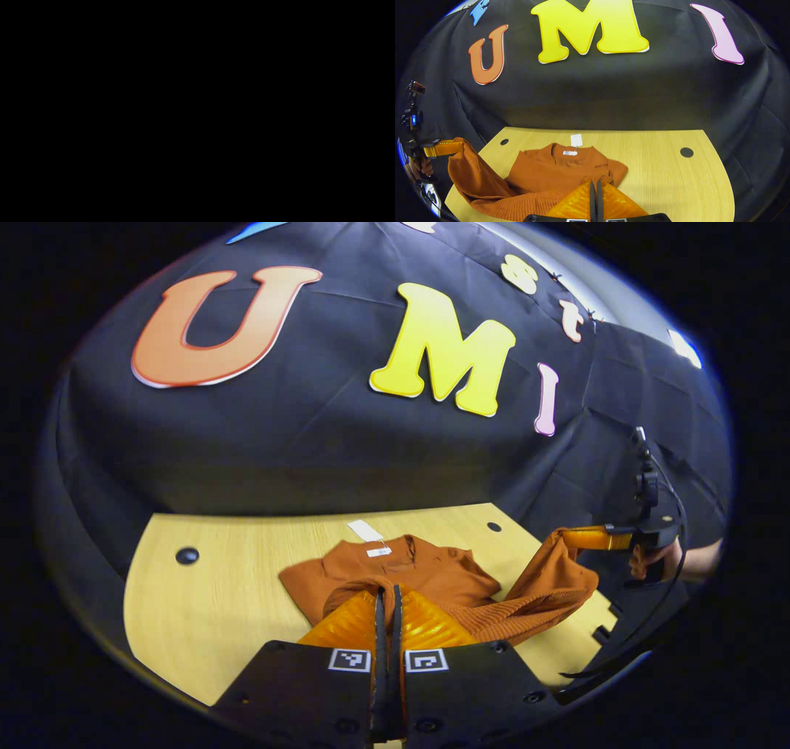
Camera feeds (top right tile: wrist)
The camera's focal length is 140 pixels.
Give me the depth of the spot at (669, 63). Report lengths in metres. Estimated at 0.33 metres.
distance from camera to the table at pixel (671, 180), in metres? It's about 0.28 metres away.
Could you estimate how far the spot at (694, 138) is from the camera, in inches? Roughly 17 inches from the viewpoint.
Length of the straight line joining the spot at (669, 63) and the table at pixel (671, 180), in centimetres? roughly 38 centimetres
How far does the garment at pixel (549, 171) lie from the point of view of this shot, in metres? It's about 0.38 metres away.
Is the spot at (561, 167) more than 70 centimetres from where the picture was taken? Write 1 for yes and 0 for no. 0
